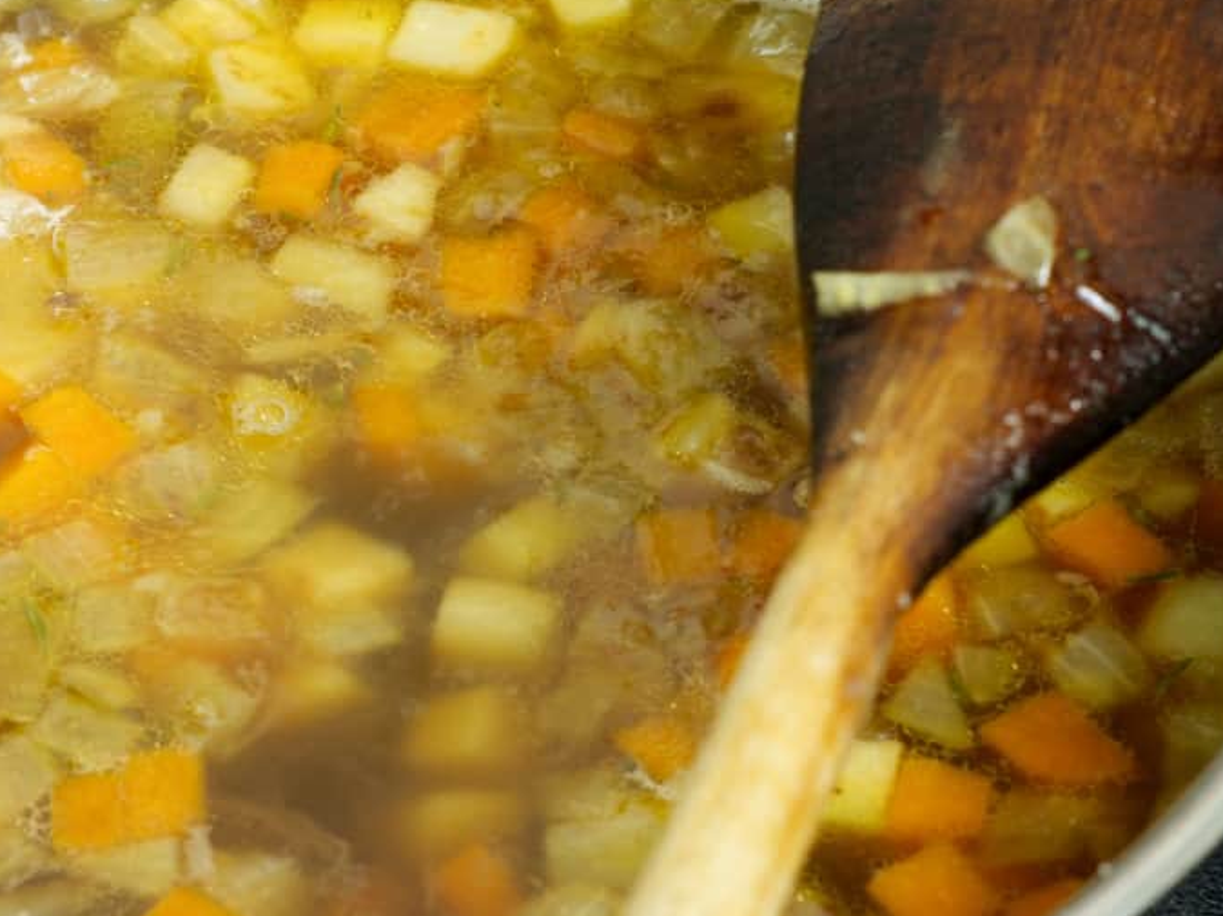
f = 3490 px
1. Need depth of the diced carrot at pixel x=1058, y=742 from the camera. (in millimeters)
372
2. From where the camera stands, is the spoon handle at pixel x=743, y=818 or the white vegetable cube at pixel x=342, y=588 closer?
spoon handle
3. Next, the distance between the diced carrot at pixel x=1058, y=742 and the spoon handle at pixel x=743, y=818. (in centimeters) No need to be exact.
7
